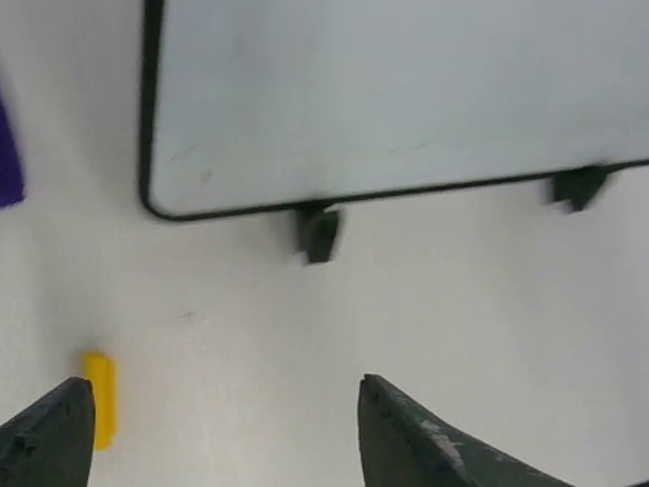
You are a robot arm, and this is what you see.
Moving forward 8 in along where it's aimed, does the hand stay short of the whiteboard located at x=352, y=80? Nope
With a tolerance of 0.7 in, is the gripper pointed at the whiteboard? Nope
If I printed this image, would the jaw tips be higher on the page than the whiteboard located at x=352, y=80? Nope
